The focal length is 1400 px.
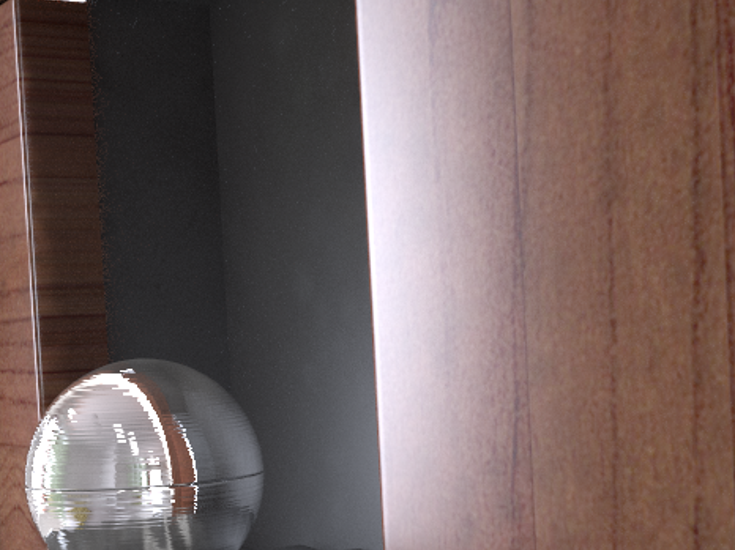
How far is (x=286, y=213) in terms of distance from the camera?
0.75 meters

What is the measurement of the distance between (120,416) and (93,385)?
25 millimetres

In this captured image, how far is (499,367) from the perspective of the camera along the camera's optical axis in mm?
415

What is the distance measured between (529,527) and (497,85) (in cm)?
13

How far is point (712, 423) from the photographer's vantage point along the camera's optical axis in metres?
0.35

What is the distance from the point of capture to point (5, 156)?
0.77m

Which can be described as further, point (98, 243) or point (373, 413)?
point (98, 243)

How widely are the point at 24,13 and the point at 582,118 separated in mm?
445

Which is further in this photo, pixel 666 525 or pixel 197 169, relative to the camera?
pixel 197 169

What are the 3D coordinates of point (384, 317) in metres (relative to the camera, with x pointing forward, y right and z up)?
(0.47, 0.01, -0.01)

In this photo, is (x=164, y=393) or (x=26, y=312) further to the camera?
(x=26, y=312)

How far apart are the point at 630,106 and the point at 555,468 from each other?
10 cm

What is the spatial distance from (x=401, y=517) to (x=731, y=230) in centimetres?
17

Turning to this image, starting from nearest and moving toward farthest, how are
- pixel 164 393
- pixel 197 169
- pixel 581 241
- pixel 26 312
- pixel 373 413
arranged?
pixel 581 241 < pixel 164 393 < pixel 373 413 < pixel 26 312 < pixel 197 169

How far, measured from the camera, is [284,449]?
754 mm

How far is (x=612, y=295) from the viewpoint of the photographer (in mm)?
375

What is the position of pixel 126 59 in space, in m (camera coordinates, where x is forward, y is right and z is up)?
(0.78, -0.13, 0.12)

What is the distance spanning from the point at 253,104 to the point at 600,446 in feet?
1.43

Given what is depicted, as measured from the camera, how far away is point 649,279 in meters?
0.36

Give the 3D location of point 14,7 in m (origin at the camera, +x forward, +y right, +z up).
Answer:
(0.75, -0.18, 0.14)

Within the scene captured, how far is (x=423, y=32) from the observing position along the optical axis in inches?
17.5

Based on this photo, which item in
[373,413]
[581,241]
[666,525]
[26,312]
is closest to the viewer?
[666,525]

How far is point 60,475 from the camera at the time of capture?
22.1 inches
